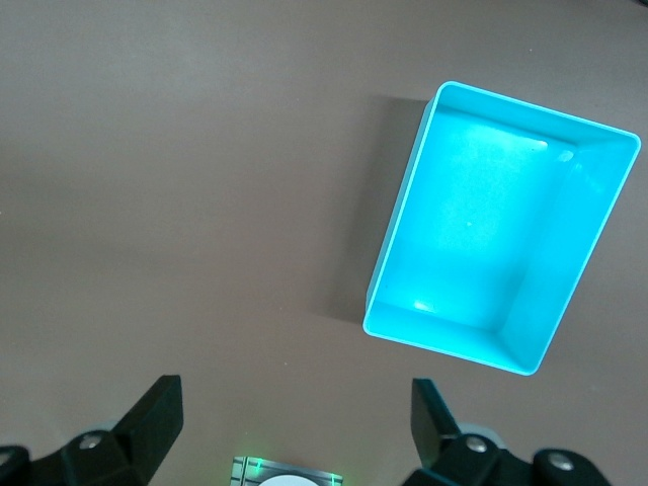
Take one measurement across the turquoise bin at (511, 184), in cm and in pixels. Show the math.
Actual span ~ 32.0 cm
Edges: (460, 356), (539, 106)
Apparent span = sqrt((539 - 460)**2 + (356 - 106)**2) = 262 px
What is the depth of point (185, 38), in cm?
52.2
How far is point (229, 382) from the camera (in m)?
0.648
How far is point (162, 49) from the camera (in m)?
0.526
